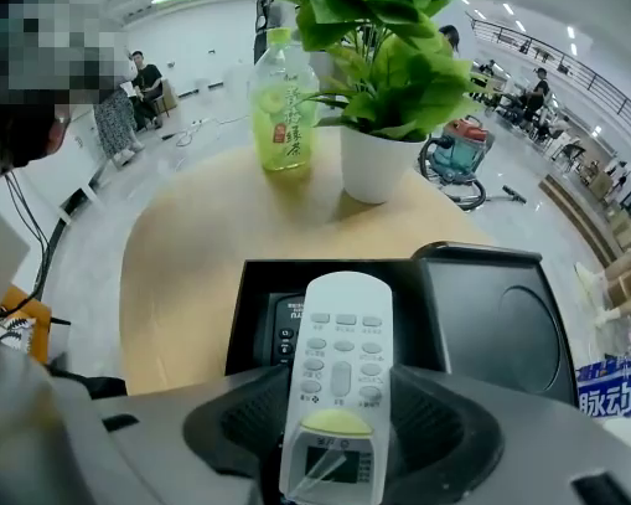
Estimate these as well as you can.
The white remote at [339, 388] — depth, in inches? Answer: 2.9 inches.
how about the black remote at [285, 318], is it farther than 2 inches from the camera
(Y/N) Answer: Y.
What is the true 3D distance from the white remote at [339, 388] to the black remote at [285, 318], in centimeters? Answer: 7.3 centimeters.
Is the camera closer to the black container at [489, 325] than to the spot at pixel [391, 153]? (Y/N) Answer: Y.
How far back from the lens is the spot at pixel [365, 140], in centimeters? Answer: 17.7 centimeters.
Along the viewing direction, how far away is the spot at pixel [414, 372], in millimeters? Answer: 65 millimeters.
